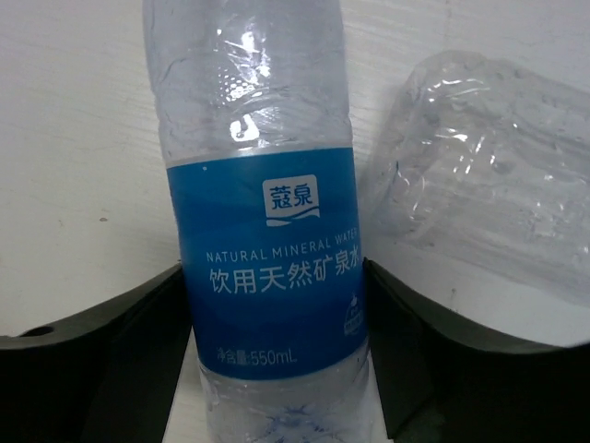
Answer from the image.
Q: For the surface at (119, 220) and the surface at (100, 404), which is farther from the camera? Answer in a sentence.
A: The surface at (119, 220) is deeper.
Q: The surface at (18, 126) closer than 3 inches to the lens?
A: nope
Q: The surface at (510, 143) or the surface at (291, 307): which one is farther away from the camera? Answer in a sentence.
A: I think the surface at (510, 143).
Q: does the camera sit more than 2.9 inches from the surface at (142, 422)
A: yep
Q: Depth reading at the surface at (29, 154)? Answer in a sentence.
A: I'd say 6.1 inches.
Q: So how far is the surface at (119, 220) from the surface at (29, 154)? Tell me briefly.
A: Approximately 1.8 inches.
